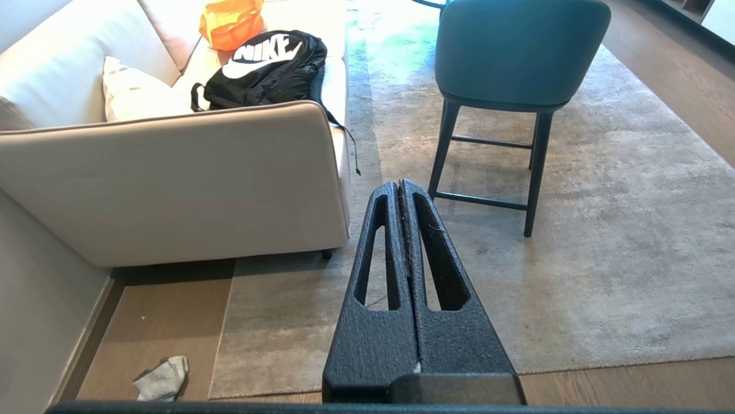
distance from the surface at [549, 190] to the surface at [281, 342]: 1148 millimetres
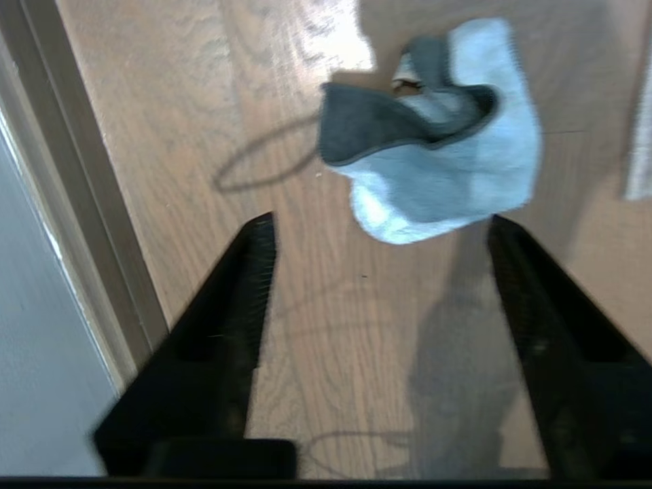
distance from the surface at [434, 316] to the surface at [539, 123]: 185 millimetres
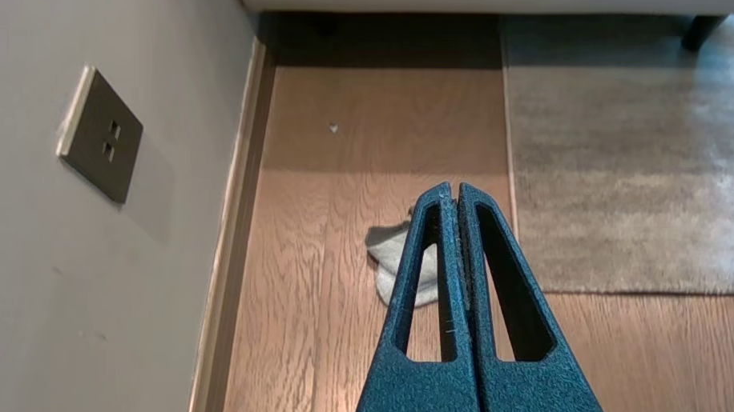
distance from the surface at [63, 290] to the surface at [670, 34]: 985 millimetres
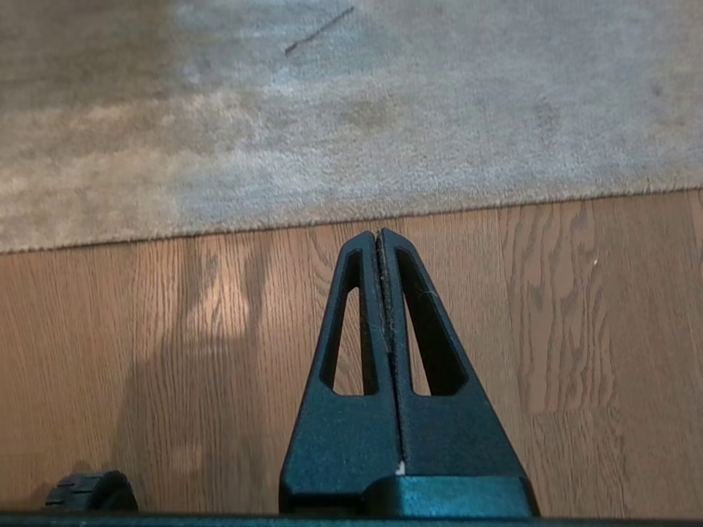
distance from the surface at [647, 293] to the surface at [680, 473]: 226 millimetres
